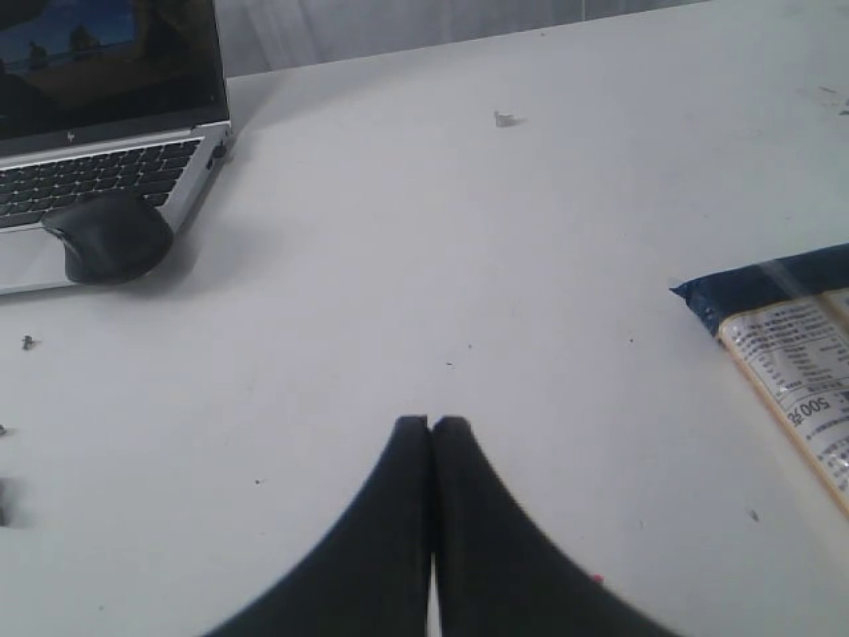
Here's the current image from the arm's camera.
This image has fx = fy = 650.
(1) Distance from the jaw tips to the black mouse at column 106, row 236 along the approach axis?
Options: 61.3 centimetres | 13.4 centimetres | 28.6 centimetres
Solution: 28.6 centimetres
(2) Left/right offset of the black mouse at column 106, row 236 with respect to the end effector?
Options: left by 19.4 centimetres | right by 19.4 centimetres
Solution: left by 19.4 centimetres
